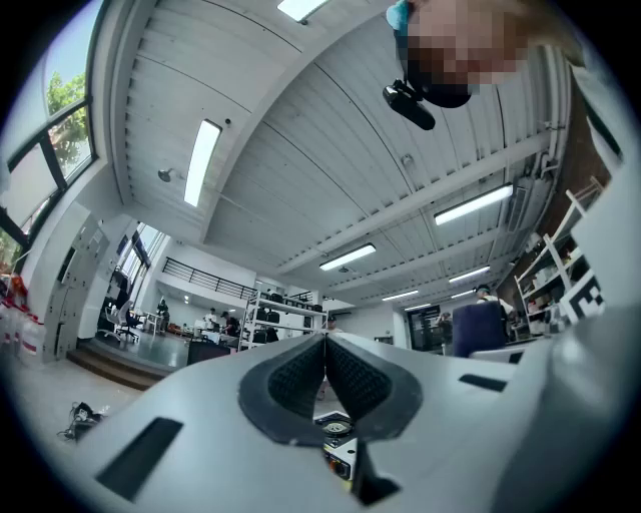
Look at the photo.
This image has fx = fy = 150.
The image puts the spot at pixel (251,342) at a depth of 235 centimeters.
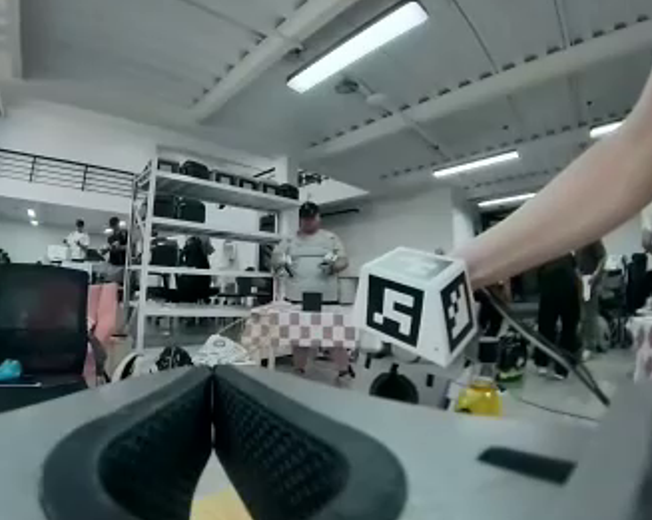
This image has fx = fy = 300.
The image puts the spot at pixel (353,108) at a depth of 335 centimeters.
